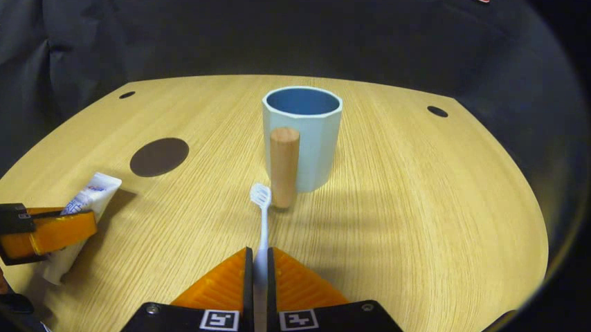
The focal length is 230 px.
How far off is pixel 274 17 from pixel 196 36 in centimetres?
20.7

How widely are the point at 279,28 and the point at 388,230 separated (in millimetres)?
484

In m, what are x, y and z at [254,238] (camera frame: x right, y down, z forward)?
(-0.034, 0.073, 0.184)

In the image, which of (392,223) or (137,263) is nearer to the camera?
(137,263)

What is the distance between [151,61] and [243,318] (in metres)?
0.72

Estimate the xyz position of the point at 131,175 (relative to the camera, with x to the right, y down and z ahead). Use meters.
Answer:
(-0.208, 0.016, 0.230)

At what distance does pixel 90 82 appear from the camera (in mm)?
407

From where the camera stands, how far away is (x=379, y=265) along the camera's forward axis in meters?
0.17

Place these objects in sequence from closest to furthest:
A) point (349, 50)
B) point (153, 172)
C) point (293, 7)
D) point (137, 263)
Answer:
1. point (137, 263)
2. point (153, 172)
3. point (293, 7)
4. point (349, 50)

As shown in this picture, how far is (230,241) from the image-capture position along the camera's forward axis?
180 millimetres

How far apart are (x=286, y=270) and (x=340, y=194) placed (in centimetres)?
13.0

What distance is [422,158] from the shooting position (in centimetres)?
28.1

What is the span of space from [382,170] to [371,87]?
12.37 inches

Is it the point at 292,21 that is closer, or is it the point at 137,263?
the point at 137,263

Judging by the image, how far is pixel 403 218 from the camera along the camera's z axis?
206 mm

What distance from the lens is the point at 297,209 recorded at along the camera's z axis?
21.2 cm

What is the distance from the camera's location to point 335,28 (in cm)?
39.8

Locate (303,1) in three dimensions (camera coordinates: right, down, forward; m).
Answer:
(0.038, -0.391, 0.347)

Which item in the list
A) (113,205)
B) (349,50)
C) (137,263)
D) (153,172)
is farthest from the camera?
(349,50)

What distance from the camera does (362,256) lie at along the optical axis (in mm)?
175

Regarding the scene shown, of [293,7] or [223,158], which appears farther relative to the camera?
[293,7]

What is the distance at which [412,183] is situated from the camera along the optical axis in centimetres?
24.3

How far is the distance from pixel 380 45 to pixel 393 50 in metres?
0.04
